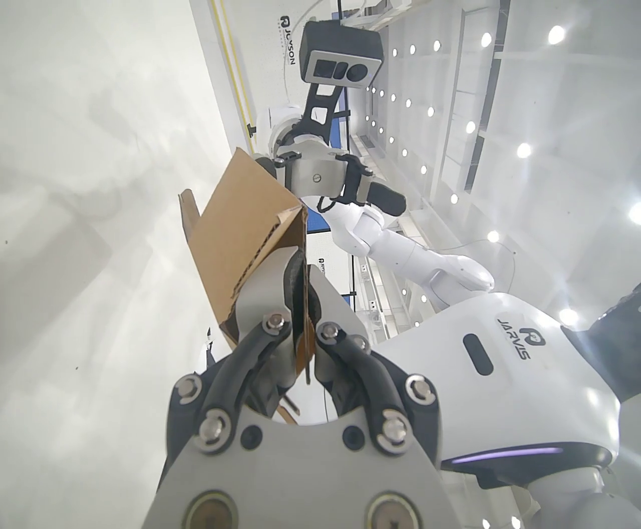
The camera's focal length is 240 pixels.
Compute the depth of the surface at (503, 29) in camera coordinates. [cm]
310.6
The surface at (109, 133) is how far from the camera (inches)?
9.8
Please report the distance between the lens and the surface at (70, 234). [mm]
202
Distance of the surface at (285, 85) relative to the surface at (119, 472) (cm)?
307.8
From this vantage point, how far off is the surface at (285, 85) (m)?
2.446
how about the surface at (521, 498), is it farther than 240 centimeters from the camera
yes
